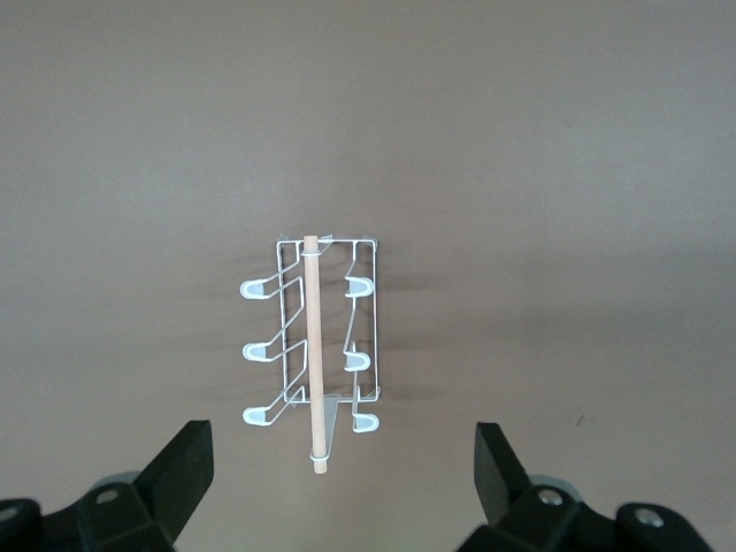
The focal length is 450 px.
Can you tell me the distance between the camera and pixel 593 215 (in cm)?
60.4

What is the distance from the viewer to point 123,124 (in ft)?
1.92

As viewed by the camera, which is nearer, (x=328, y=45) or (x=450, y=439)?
(x=328, y=45)

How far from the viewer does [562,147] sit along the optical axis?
0.59 metres

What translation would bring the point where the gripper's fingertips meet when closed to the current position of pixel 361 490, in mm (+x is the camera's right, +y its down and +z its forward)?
(-5, 250, 498)

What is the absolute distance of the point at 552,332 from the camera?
2.058 ft

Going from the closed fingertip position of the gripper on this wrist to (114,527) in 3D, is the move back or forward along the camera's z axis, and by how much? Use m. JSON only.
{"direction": "back", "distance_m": 0.071}

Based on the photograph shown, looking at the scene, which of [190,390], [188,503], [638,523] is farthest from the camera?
[190,390]

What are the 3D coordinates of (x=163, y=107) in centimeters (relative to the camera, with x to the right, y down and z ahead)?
(-27.4, -22.9, 58.4)

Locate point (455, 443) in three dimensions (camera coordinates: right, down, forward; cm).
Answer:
(12.3, 23.8, 65.1)

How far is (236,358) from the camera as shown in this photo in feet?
2.08

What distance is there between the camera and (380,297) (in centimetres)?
62.0

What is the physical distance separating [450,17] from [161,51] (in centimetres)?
37.6

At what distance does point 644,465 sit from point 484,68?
24.13 inches

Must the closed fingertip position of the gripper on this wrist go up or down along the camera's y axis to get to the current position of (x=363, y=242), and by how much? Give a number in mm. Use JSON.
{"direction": "up", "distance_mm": 115}

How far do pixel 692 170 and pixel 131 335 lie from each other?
80.5 cm

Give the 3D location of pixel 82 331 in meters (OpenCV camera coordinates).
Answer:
(-0.410, 0.072, 0.626)

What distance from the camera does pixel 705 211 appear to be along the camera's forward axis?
0.60 meters

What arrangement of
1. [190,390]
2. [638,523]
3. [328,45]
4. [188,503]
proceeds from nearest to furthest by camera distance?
[638,523] < [188,503] < [328,45] < [190,390]

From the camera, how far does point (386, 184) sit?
1.960 ft

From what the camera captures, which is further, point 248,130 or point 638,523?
point 248,130

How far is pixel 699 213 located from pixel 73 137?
0.85 metres

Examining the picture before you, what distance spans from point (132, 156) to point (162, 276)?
164 millimetres

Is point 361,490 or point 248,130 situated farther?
point 361,490

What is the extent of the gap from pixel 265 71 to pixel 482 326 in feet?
1.47

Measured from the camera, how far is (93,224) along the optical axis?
604 millimetres

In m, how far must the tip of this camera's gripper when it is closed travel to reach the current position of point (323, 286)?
0.46
